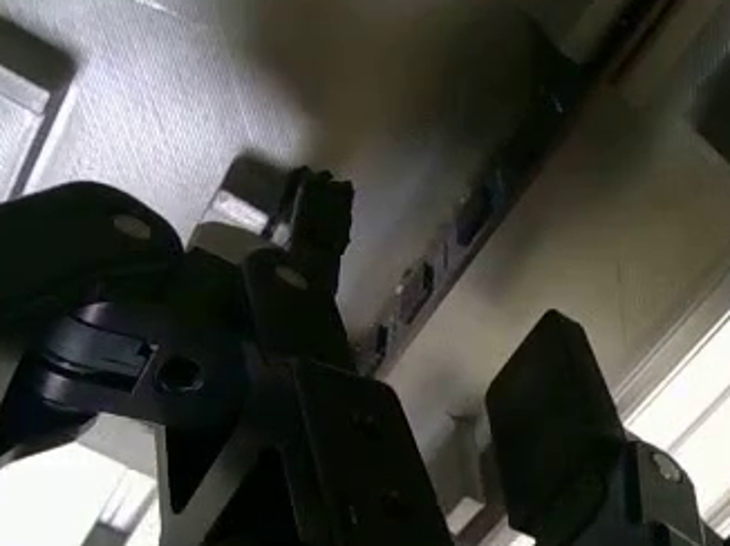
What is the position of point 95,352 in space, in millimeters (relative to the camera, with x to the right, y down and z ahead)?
(-30, 9, 100)

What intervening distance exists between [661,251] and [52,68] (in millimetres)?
112

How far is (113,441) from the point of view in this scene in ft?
0.61

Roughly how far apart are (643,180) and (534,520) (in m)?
0.07

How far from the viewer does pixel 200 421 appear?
105mm

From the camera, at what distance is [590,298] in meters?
0.17

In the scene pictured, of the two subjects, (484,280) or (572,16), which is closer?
(572,16)

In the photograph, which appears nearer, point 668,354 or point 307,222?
point 307,222

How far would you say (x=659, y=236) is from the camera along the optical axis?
0.16 m

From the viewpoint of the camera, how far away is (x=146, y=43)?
0.490 feet

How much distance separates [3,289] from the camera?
0.09 m

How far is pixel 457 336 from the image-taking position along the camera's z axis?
0.17 meters

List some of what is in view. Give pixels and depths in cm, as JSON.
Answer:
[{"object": "ram", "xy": [473, 211], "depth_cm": 15.4}]

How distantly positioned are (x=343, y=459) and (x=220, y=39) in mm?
90

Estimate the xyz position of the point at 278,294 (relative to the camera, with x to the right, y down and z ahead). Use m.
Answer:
(-0.011, 0.003, 0.110)

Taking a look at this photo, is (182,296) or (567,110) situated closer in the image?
(182,296)

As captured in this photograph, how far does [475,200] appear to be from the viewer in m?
0.16
